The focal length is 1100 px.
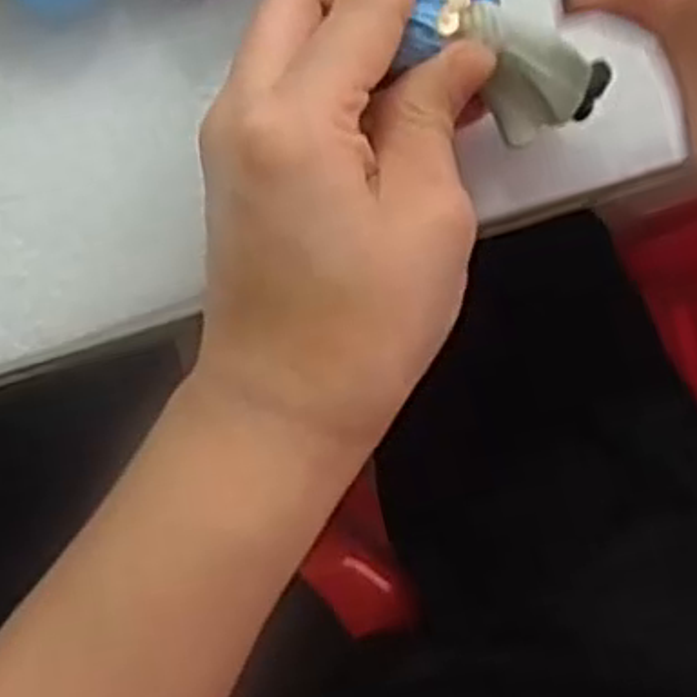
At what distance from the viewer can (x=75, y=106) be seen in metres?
0.28

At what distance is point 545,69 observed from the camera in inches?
10.68

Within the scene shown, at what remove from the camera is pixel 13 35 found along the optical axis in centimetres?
28.4

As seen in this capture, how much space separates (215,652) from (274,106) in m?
0.12

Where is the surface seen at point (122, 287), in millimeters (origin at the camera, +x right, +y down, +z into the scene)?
(-58, -15, 281)

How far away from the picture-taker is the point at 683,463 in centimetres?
50.7

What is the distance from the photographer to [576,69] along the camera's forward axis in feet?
0.89

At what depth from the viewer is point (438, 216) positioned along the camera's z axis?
9.66 inches

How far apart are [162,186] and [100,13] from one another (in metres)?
0.05

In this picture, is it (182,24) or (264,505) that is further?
(182,24)

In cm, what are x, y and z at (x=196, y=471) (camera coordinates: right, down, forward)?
(-3.4, 2.7, 24.9)

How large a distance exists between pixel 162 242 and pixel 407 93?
2.93 inches

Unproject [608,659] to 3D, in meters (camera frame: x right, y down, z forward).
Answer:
(0.096, 0.115, 0.466)

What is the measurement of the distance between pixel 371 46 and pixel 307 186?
0.122 feet

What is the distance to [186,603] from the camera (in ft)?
0.82

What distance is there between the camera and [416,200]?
24.5 centimetres

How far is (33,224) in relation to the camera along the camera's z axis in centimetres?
27.8

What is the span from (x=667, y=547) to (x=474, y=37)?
0.29 metres

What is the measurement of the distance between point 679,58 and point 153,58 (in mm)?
133
